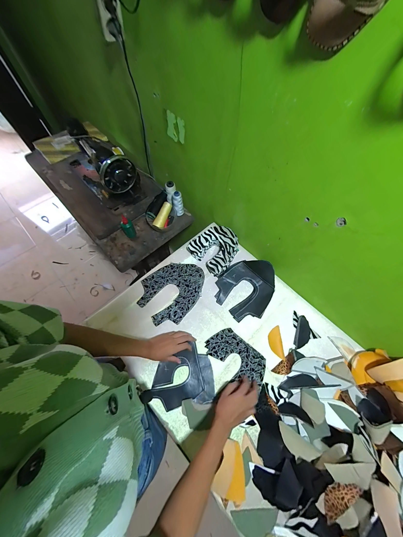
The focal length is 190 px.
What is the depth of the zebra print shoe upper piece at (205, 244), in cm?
74.7
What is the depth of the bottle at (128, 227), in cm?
76.4
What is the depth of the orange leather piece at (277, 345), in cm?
64.7
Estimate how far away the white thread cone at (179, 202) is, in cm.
81.1
